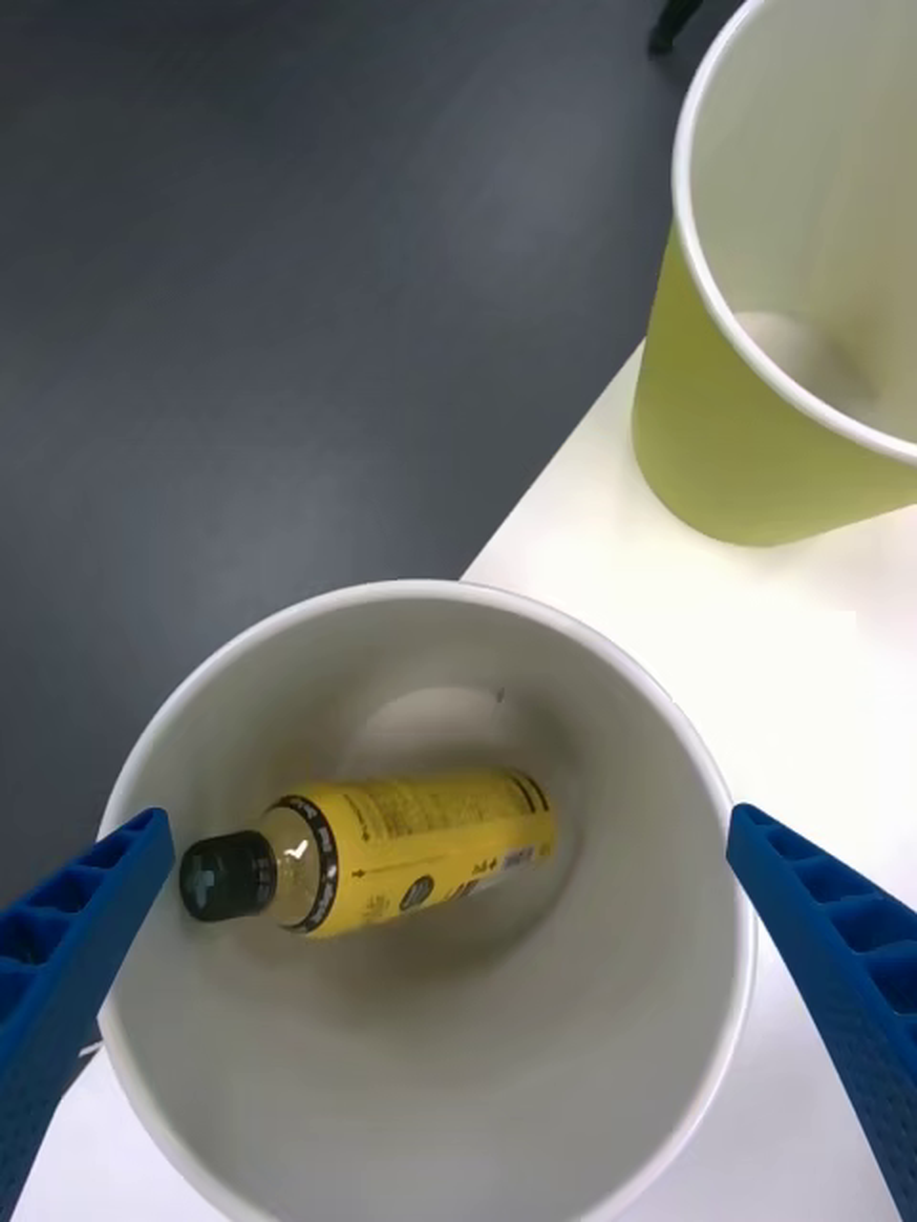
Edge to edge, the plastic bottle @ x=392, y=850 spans 6.1 cm.
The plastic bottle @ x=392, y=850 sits 31.1 cm from the camera.
